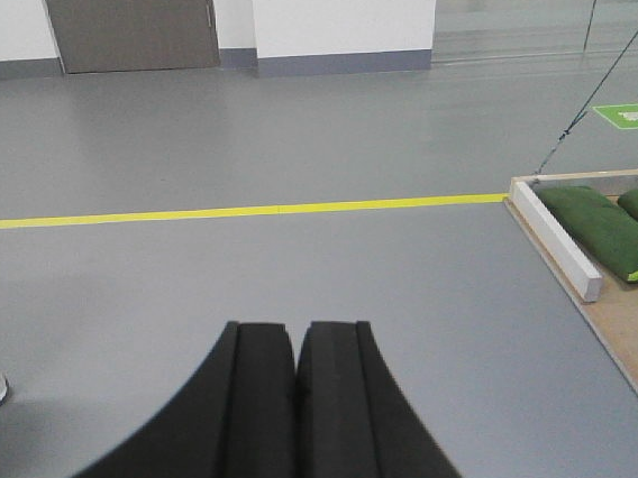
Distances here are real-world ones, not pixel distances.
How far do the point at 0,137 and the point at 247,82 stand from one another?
1.227 metres

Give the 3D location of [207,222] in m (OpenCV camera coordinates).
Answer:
(-0.368, -0.054, 1.820)

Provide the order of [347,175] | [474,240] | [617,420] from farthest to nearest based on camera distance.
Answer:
[347,175] > [474,240] > [617,420]

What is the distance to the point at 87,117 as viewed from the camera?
264.1 cm

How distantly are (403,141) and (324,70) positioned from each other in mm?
961

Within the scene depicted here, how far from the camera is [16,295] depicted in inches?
60.55

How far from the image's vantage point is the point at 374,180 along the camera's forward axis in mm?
2019

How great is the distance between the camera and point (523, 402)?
119.5 centimetres

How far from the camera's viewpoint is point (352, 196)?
6.313ft

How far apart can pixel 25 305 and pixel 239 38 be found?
2126mm

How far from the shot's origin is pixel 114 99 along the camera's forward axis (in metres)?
2.839

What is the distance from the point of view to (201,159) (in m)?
2.208

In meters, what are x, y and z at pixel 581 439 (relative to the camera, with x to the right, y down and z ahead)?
(0.507, 0.388, 1.119)

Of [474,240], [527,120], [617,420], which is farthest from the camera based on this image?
[527,120]

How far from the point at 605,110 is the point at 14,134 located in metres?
2.649

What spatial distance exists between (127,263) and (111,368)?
42.2 centimetres

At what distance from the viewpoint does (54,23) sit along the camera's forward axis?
3.058 m

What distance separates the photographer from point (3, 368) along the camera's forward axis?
1.315m

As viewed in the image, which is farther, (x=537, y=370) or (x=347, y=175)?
(x=347, y=175)

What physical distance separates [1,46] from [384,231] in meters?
2.665

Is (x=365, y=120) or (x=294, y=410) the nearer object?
(x=294, y=410)

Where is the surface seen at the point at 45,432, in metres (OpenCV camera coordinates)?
(-0.569, 0.403, 1.163)

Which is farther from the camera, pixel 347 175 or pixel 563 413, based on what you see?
pixel 347 175
